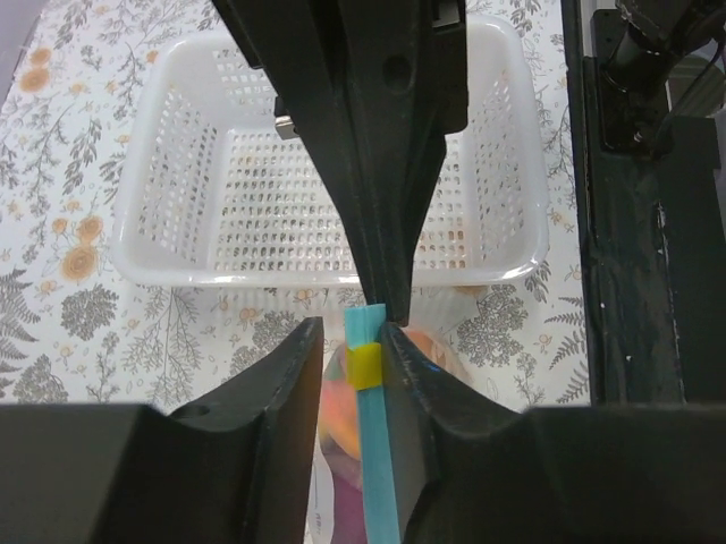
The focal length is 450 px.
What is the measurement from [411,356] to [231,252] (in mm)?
386

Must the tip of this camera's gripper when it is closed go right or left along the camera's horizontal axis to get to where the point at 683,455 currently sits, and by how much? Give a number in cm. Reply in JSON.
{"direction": "right", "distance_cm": 2.5}

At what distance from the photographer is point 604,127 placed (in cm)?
47.2

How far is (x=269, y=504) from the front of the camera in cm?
6.5

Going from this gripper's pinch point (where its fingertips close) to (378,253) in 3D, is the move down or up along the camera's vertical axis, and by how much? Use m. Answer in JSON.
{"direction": "up", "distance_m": 0.025}

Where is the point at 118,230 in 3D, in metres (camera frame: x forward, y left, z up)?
(0.367, 0.196, 0.038)

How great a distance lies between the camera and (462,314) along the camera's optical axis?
423mm

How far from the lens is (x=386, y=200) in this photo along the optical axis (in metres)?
0.135

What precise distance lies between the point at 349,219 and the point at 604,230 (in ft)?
1.282

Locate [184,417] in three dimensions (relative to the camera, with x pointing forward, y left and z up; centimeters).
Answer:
(6.9, 2.7, -2.2)

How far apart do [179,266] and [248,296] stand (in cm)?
7.3

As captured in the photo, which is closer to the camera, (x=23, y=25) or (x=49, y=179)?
(x=49, y=179)

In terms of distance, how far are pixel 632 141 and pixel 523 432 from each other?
0.534 meters

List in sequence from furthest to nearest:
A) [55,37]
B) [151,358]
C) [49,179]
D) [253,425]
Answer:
[55,37] → [49,179] → [151,358] → [253,425]

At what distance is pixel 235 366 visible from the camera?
42.5 centimetres

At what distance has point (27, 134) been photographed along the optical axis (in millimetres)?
549

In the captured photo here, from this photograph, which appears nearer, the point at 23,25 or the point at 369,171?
the point at 369,171

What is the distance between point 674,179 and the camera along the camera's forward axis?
1.478 ft

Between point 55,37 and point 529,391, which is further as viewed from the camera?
point 55,37

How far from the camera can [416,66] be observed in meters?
0.119

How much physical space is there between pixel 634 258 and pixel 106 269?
1.769 ft

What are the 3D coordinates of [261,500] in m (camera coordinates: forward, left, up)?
(0.060, 0.013, -0.030)

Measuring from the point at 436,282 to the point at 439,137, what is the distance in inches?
6.75

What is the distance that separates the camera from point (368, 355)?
5.84 inches

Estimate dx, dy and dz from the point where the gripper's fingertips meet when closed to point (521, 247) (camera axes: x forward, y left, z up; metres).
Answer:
(0.194, -0.130, 0.040)

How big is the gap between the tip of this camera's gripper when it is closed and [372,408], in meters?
0.029

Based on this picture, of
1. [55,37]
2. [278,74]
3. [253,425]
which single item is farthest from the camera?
[55,37]
